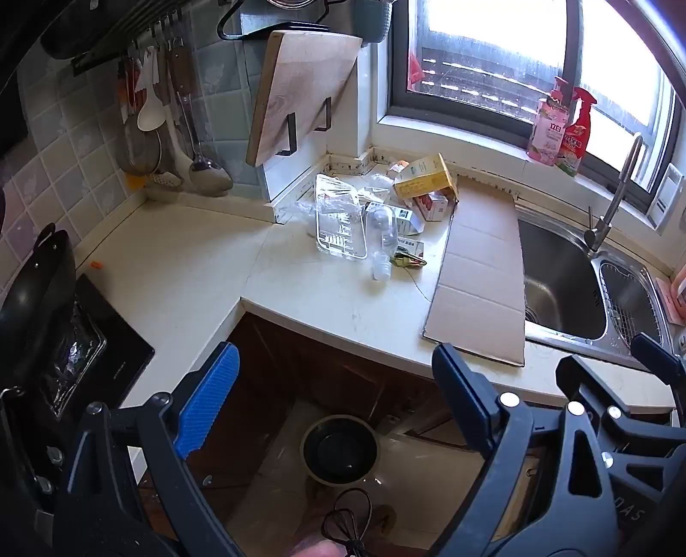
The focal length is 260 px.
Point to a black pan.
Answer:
[38, 300]

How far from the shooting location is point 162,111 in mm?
366

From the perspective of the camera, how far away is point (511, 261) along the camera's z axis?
44.2 cm

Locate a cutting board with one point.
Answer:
(299, 94)

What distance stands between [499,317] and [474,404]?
359 millimetres

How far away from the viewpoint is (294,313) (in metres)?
0.385

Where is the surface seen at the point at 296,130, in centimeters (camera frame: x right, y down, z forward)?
(-8.0, -26.7, 44.8)

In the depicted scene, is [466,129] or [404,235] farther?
[466,129]

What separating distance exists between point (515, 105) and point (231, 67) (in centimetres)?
81.7

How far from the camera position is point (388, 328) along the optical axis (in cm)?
36.6

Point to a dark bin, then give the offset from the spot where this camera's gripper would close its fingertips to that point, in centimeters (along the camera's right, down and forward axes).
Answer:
(340, 449), offset (1.0, 64.6, 71.3)

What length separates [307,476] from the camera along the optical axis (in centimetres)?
80.6

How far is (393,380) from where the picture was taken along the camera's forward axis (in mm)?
416

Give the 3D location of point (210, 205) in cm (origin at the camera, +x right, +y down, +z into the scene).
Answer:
(-30.9, -16.0, 57.5)

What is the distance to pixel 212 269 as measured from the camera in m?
0.451

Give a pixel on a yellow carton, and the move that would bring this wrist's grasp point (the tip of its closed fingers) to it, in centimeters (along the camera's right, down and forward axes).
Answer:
(424,178), offset (18.0, -23.0, 37.7)

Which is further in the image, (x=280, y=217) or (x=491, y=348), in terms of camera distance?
(x=280, y=217)

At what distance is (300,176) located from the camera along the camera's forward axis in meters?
0.590

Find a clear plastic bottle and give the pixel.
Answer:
[381,236]

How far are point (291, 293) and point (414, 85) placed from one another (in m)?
0.776

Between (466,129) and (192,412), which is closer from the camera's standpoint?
(192,412)

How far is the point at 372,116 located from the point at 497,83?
44.8 centimetres

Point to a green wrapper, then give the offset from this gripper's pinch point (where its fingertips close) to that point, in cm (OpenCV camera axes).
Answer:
(407, 259), offset (11.8, -5.5, 30.3)
